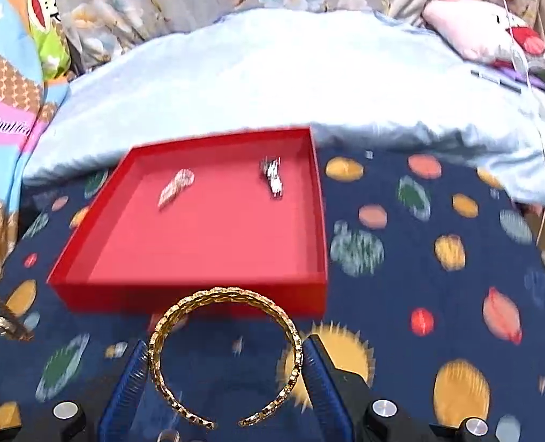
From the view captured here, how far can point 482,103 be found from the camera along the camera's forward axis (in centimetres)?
49.7

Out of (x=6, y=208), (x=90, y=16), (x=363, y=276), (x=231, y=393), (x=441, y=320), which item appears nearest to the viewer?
(x=231, y=393)

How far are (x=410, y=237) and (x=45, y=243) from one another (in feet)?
1.444

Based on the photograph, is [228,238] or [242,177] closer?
[228,238]

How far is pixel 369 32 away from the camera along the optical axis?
2.898 ft

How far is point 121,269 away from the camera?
0.311 m

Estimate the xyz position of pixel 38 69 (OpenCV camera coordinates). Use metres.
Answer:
(-0.576, -0.421, 0.635)

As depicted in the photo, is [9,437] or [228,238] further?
[228,238]

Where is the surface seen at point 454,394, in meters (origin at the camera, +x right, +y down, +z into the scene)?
(0.138, 0.118, 0.190)

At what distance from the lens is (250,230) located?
0.336 meters

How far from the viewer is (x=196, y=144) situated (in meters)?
0.414

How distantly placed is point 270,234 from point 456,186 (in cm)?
24.7

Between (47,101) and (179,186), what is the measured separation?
56.6 centimetres

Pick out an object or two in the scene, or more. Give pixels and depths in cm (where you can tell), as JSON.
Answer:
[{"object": "dark blue planet-print cloth", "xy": [438, 332], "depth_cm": 23.1}, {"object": "gold bangle", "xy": [223, 296]}]

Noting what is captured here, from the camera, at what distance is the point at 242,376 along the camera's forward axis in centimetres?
21.9

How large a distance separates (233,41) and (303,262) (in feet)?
2.782

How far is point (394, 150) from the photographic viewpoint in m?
0.446

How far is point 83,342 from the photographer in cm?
24.6
